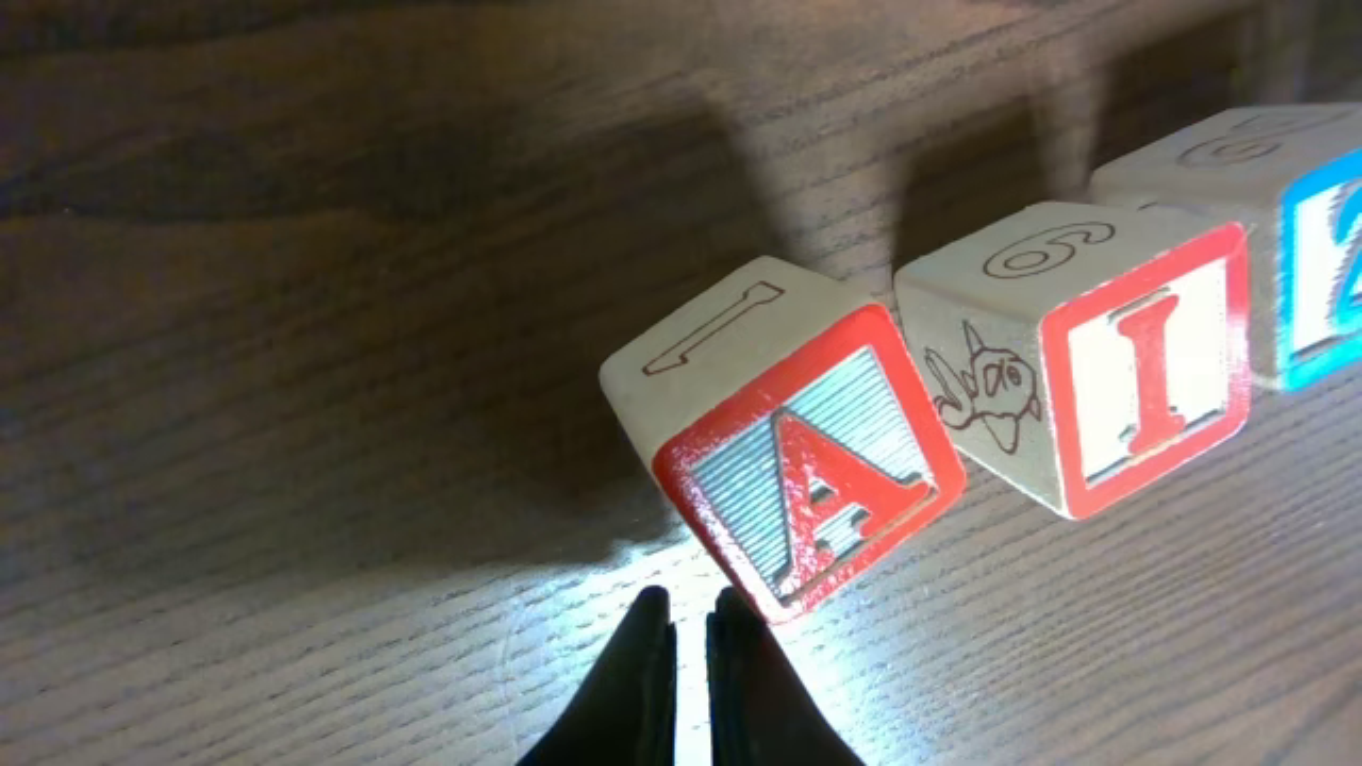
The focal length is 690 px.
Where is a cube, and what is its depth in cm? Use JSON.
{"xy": [762, 392], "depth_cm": 6.9}
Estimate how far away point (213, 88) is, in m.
0.073
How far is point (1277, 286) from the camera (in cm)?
8.5
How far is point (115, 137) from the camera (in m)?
0.072
